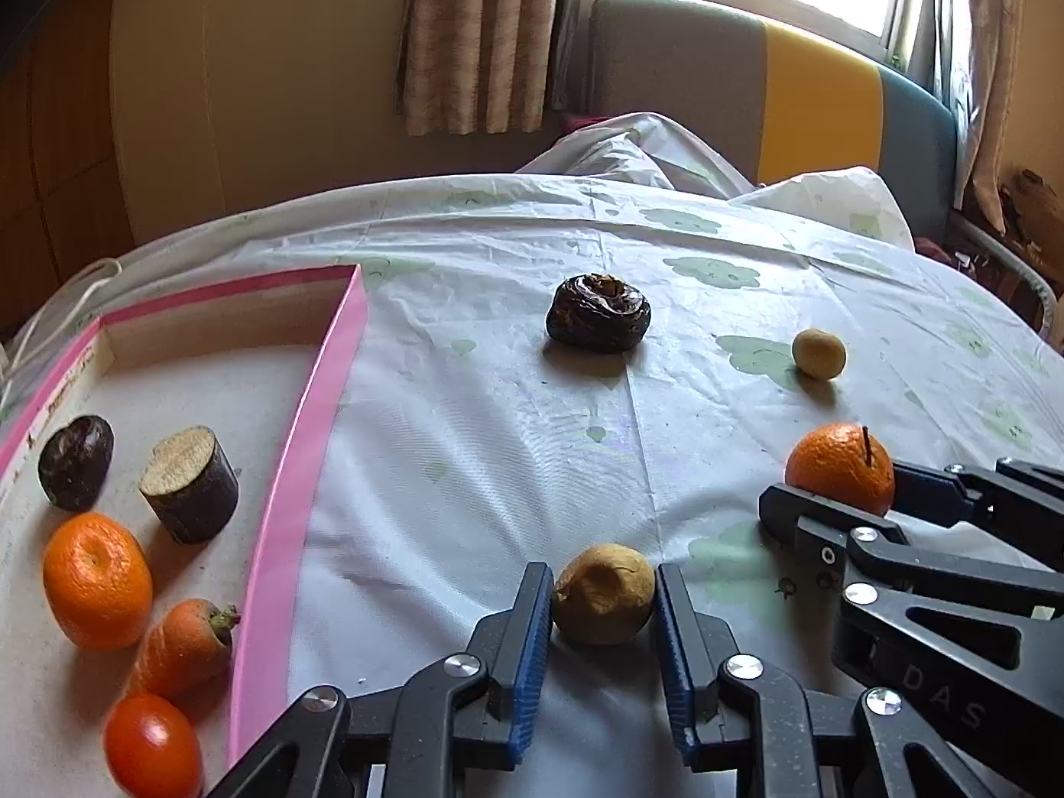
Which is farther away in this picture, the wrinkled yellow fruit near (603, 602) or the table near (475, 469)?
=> The table is the more distant one.
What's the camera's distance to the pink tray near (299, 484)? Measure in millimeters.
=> Close to 117 millimeters.
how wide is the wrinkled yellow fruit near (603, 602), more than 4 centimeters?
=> no
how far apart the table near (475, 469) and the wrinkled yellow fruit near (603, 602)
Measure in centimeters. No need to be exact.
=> Around 7 centimeters.
